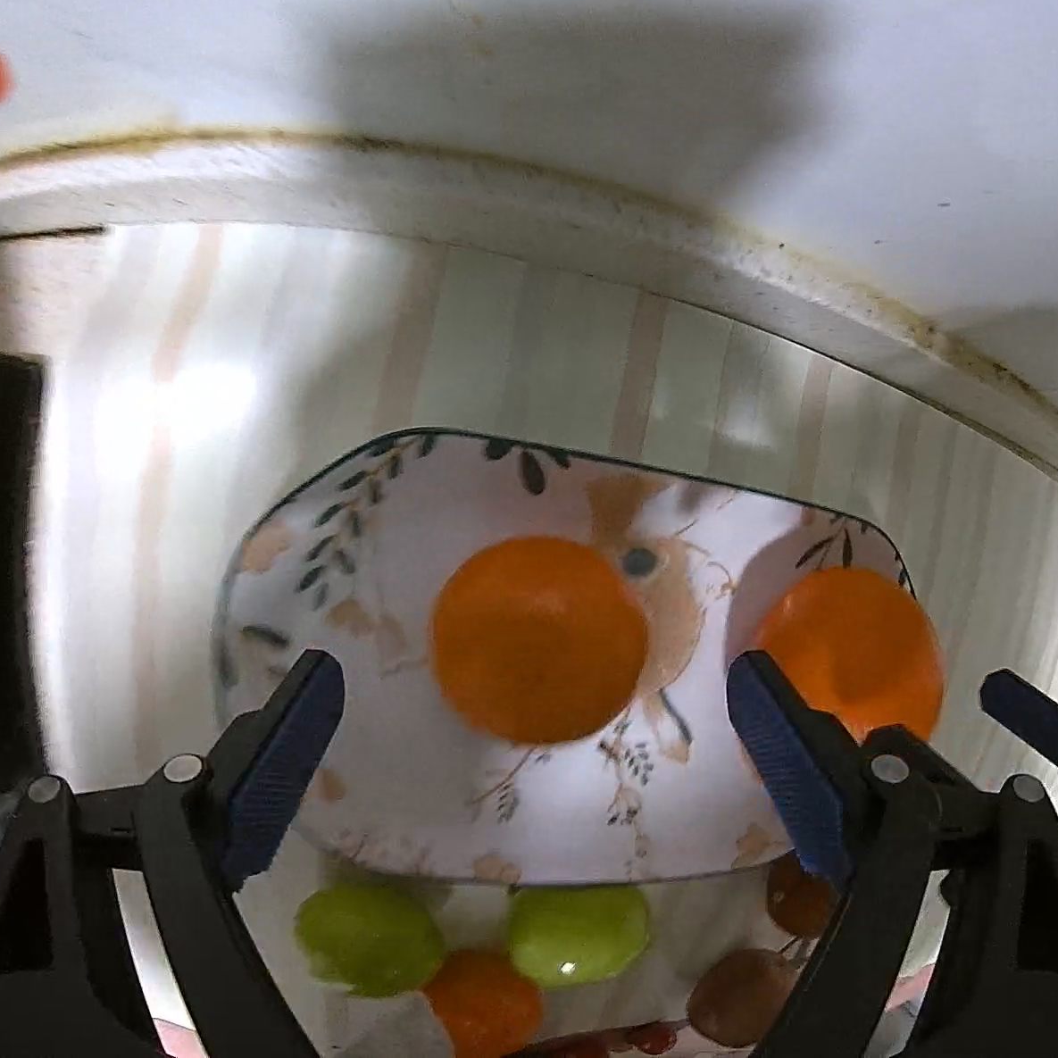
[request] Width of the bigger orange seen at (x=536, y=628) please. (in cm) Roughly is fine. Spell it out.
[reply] Six centimetres.
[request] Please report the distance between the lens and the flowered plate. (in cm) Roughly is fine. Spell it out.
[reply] Seventeen centimetres.
